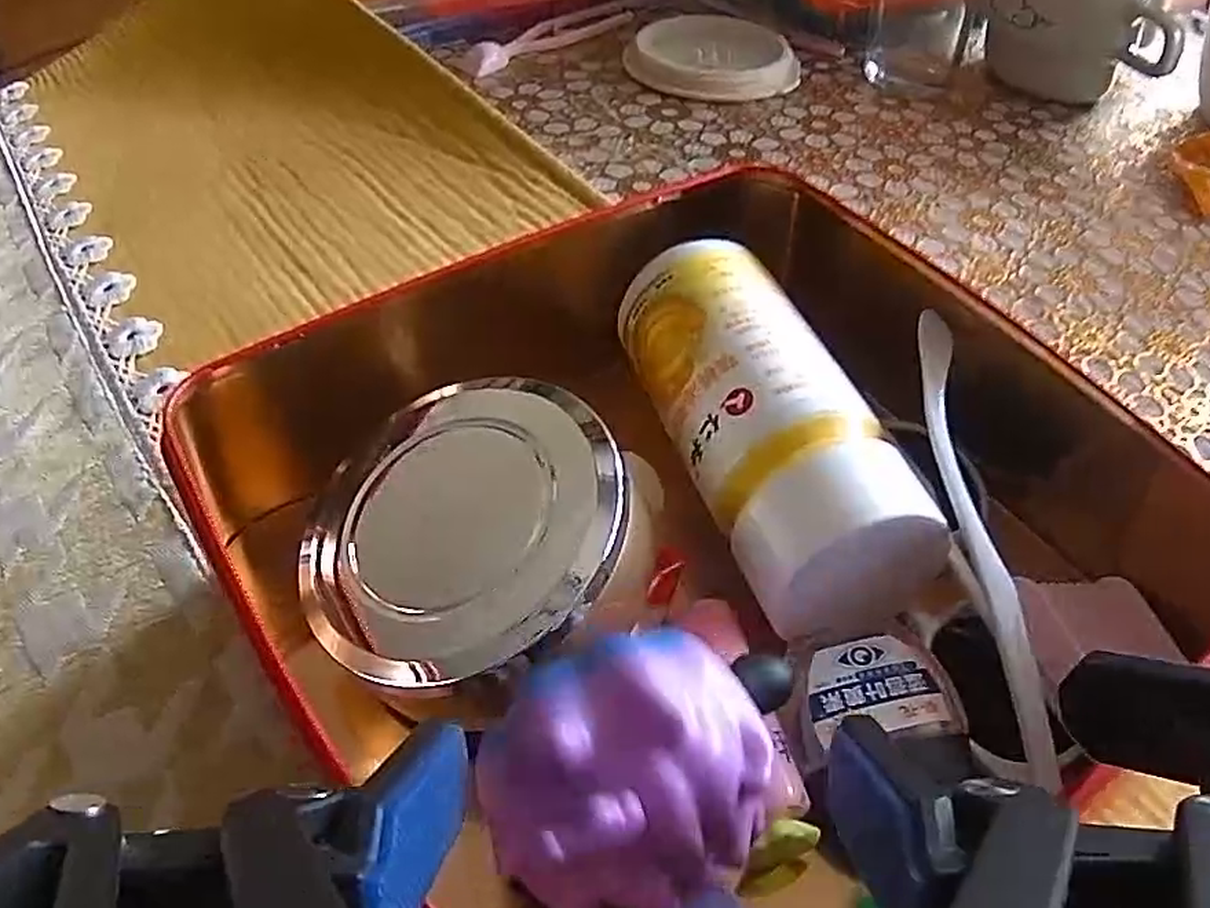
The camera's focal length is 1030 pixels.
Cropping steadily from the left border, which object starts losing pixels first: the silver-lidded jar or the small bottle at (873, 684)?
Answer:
The silver-lidded jar
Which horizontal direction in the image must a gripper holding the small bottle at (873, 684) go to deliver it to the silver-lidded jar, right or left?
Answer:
Left
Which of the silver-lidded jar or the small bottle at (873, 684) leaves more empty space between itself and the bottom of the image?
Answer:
The silver-lidded jar
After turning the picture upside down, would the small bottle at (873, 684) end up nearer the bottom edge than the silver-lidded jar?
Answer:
No
